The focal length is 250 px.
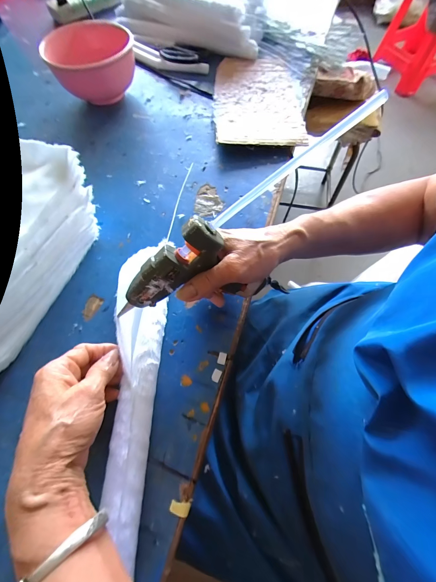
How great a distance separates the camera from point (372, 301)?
26.9 centimetres

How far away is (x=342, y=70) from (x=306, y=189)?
573 millimetres

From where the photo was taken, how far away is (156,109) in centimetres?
46.2

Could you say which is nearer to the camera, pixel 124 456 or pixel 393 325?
pixel 393 325

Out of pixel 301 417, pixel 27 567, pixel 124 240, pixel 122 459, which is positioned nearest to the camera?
pixel 27 567

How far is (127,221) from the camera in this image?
35.5cm

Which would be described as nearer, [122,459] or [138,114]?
[122,459]

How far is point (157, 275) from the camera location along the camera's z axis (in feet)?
0.731

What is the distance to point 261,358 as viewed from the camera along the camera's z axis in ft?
1.235

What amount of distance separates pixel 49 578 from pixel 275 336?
12.43 inches

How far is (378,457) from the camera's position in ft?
0.482

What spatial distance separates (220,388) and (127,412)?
9.2 cm

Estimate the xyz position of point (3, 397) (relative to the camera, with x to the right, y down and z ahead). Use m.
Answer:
(-0.222, 0.110, 0.258)

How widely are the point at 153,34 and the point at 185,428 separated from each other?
0.763 metres

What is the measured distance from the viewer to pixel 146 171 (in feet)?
1.299

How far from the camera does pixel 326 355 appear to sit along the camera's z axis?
0.256m

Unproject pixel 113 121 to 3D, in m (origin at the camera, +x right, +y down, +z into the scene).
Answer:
(-0.189, -0.306, 0.451)

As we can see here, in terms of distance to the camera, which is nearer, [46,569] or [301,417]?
[46,569]

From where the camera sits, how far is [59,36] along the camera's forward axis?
1.343 ft

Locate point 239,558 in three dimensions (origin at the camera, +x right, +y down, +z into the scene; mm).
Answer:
(27, 327, 306)

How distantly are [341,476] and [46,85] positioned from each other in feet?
2.495

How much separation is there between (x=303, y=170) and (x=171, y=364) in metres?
1.239

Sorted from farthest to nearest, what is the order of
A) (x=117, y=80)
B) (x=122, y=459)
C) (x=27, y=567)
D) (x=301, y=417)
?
(x=117, y=80) > (x=301, y=417) > (x=122, y=459) > (x=27, y=567)
